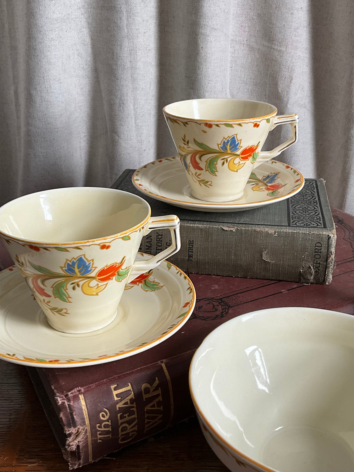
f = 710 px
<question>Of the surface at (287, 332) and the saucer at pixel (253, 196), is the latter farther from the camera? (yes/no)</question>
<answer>yes</answer>
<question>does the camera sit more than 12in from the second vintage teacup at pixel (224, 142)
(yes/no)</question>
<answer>yes</answer>
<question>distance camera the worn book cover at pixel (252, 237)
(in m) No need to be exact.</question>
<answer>0.57</answer>
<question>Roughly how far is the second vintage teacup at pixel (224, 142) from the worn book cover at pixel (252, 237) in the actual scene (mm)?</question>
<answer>80</answer>
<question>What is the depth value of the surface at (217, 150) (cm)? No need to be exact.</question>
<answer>57</answer>
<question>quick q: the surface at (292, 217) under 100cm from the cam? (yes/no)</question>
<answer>yes</answer>
